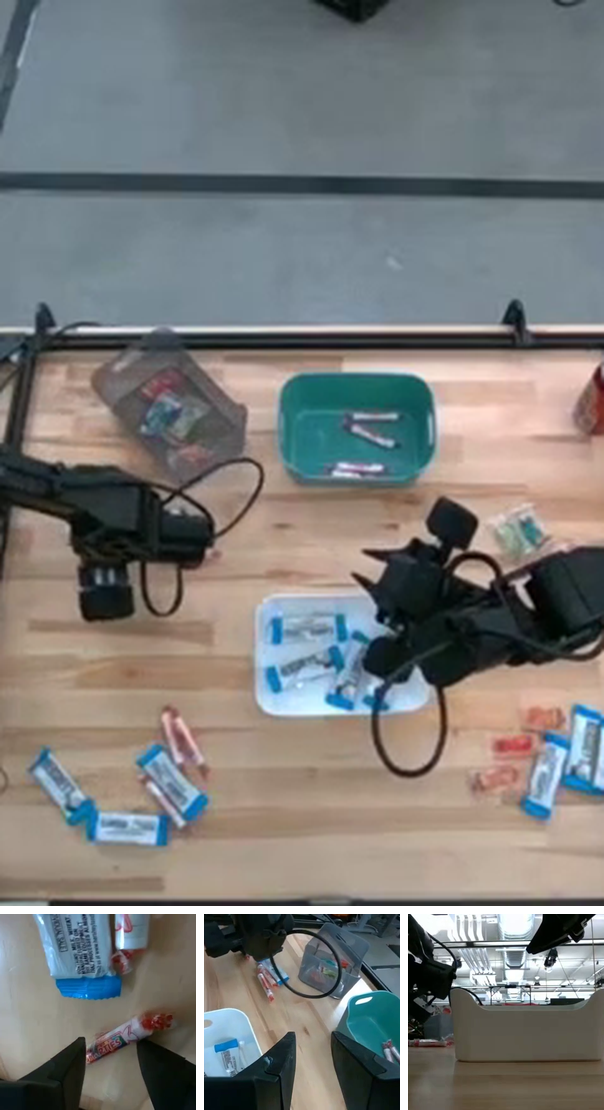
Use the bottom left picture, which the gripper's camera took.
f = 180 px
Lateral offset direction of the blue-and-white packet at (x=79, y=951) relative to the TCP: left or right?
left
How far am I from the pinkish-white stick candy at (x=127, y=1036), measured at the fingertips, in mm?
14 millimetres
